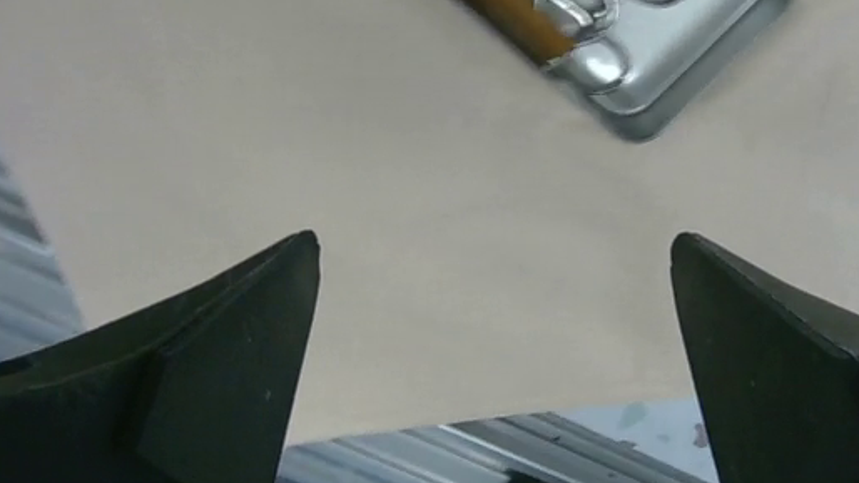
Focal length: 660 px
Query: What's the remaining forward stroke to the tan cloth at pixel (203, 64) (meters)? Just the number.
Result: 0.133
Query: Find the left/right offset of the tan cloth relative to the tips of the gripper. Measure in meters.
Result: 0.127 left
